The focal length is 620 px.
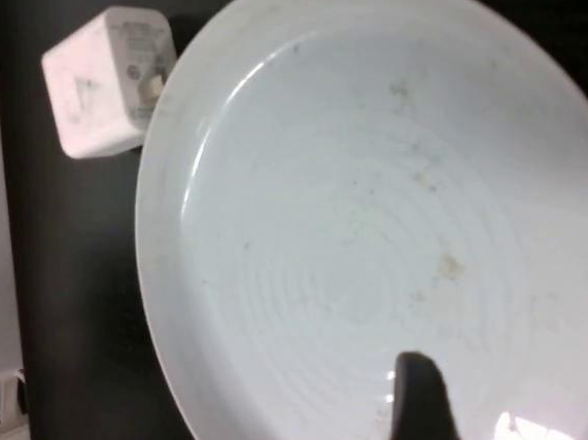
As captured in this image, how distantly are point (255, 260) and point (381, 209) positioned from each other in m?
0.059

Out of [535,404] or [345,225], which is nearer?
[535,404]

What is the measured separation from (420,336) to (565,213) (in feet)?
0.187

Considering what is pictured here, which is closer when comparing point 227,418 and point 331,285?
point 331,285

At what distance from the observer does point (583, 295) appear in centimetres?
14.8

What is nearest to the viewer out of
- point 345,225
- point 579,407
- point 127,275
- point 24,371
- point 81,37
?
point 579,407

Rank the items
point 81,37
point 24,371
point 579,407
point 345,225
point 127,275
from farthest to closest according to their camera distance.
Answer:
point 24,371, point 127,275, point 81,37, point 345,225, point 579,407

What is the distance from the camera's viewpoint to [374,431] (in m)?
0.202

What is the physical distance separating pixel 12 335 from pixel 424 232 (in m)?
0.334

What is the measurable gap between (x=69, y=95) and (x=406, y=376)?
19.4cm

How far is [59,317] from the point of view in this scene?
34.9 centimetres

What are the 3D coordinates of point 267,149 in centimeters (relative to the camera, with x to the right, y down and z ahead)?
(-0.9, -2.4, 21.1)

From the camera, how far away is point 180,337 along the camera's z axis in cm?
25.2

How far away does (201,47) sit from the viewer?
0.205 meters

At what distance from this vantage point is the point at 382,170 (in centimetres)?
18.1

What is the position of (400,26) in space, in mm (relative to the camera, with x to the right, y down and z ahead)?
(28, -52, 168)

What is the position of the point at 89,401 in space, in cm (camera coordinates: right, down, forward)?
(-11.3, 10.0, 34.5)

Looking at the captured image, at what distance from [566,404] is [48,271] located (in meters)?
0.279

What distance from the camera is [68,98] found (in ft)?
0.813

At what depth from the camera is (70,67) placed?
0.796 feet

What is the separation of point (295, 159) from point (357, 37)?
0.145 feet

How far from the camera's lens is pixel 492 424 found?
0.565ft

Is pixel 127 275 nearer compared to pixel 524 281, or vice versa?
pixel 524 281
